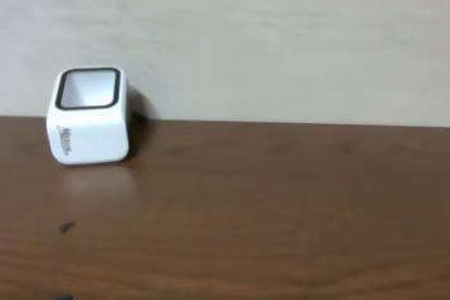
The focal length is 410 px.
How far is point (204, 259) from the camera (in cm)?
35.2
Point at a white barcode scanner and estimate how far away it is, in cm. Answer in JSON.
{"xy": [88, 112], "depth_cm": 46.9}
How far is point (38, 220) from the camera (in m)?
0.396
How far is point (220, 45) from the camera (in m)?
0.559
